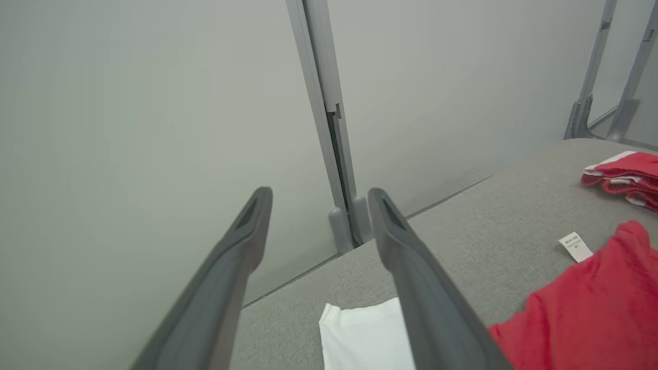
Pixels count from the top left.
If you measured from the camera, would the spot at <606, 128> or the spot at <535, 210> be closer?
the spot at <535, 210>

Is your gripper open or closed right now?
Open

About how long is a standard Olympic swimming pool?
An Olympic swimming pool is 50 metres long.

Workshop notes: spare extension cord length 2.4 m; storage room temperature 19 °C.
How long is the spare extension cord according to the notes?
2.4 m

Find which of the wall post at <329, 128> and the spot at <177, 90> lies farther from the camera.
the wall post at <329, 128>

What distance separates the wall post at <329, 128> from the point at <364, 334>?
approximately 414 mm

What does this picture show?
A two-fingered gripper is over a grey surface with red and white fabric on it, in front of pale panels held by metal posts.

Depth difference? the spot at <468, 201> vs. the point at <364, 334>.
approximately 152 mm

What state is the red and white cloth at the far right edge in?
Folded

